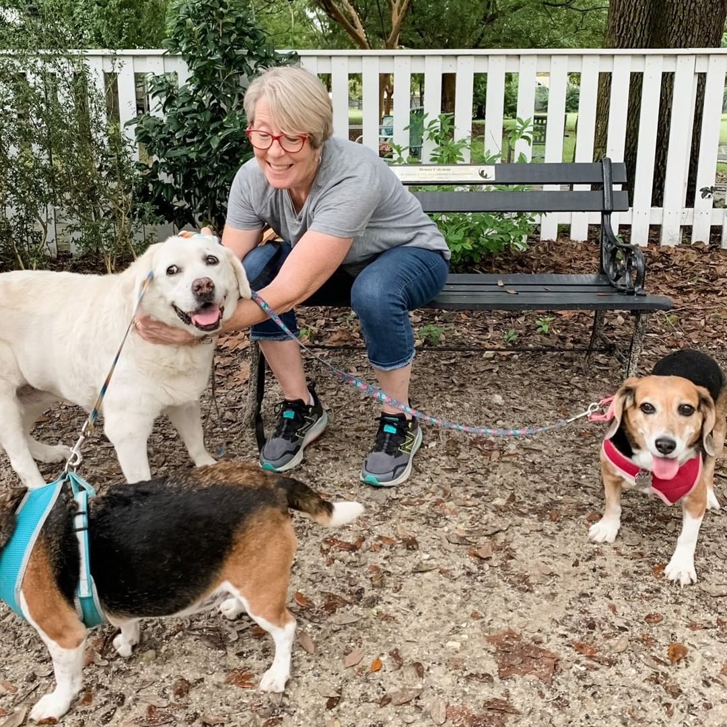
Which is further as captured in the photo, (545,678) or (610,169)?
(610,169)

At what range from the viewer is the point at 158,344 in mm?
3037

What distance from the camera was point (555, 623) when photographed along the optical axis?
2.66 metres

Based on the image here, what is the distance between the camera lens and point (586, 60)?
6652 mm

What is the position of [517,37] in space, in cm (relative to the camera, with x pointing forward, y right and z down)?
(1953, 410, -870)

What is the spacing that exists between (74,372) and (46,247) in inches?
154

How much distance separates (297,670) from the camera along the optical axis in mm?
2469

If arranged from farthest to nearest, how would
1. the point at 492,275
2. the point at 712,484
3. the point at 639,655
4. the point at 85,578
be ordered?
1. the point at 492,275
2. the point at 712,484
3. the point at 639,655
4. the point at 85,578

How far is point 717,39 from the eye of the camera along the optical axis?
7688mm

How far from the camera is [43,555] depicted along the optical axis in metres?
2.08

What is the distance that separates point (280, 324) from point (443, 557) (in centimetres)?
124

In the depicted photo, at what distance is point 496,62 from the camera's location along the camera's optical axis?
6.60 metres

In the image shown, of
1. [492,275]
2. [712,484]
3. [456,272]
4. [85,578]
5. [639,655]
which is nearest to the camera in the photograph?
[85,578]

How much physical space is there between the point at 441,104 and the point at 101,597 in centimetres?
604

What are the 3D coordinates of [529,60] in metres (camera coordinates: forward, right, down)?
(6.62, 1.50, -2.74)

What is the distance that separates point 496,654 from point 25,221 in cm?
535

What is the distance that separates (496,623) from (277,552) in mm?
950

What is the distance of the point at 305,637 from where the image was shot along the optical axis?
8.55 feet

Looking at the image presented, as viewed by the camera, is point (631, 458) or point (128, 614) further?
point (631, 458)

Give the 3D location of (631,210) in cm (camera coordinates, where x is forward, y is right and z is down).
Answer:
(698, 255, -146)

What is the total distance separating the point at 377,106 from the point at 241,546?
538cm

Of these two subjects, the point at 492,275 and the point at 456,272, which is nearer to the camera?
the point at 492,275

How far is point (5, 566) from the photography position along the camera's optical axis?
2.06m
